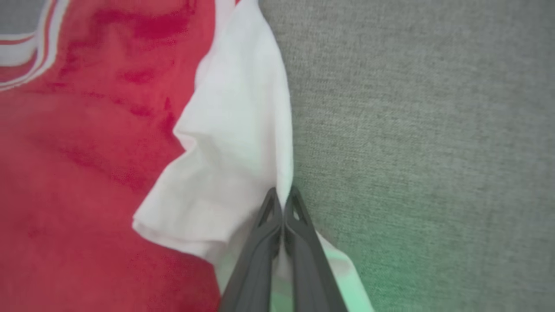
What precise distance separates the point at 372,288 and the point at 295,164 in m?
0.06

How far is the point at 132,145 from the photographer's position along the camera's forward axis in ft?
0.33

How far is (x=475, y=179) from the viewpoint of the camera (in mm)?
89

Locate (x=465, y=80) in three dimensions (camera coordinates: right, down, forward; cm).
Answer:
(8.3, -3.3, 9.2)

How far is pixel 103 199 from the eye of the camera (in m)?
0.10

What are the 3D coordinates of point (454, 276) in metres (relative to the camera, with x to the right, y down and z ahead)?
(0.075, 0.051, 0.088)

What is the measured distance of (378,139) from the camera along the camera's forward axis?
0.308ft

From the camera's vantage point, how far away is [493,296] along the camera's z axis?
8.6 cm

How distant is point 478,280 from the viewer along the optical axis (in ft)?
0.28

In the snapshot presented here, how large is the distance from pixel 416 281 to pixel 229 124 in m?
0.10

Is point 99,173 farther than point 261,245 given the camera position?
Yes

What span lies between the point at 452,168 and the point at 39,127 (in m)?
0.20

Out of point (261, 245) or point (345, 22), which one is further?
point (345, 22)

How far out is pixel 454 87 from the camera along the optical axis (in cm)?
9.2

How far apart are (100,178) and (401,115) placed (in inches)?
5.66

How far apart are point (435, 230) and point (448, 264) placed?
0.62 inches

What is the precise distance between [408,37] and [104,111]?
0.15 m

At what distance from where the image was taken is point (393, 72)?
3.75 inches

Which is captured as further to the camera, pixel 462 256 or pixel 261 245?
pixel 462 256

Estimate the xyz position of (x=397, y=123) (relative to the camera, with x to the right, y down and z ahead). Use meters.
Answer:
(0.052, -0.014, 0.094)

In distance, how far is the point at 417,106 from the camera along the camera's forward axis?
0.09 m
